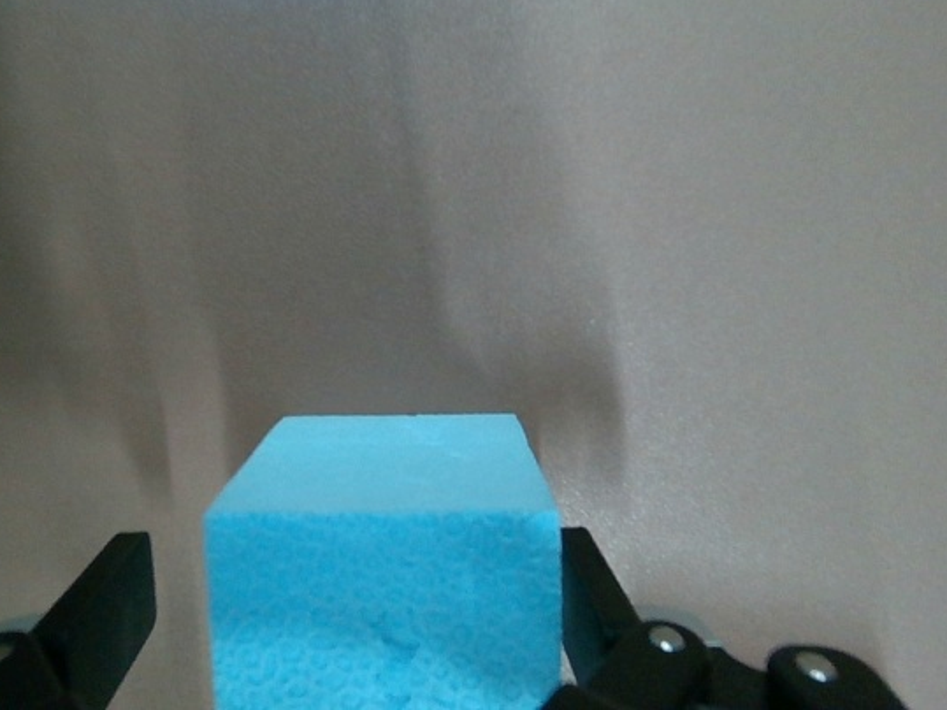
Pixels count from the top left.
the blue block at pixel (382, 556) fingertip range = 5.6 centimetres
